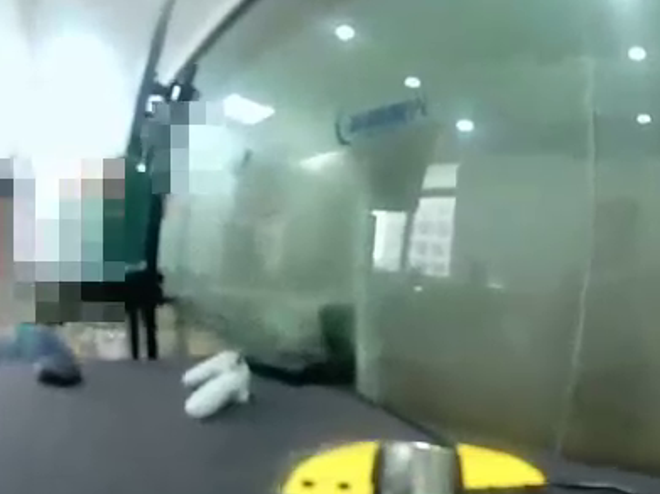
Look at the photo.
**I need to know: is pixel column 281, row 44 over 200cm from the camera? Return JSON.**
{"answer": false}

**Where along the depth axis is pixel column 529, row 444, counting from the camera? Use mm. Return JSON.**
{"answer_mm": 393}

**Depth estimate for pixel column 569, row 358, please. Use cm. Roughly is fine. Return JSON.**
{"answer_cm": 37}

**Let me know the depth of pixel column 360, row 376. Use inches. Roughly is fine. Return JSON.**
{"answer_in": 27}

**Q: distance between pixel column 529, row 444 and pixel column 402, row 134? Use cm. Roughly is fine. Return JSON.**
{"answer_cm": 57}

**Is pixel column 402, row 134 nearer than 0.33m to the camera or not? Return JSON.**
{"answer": false}

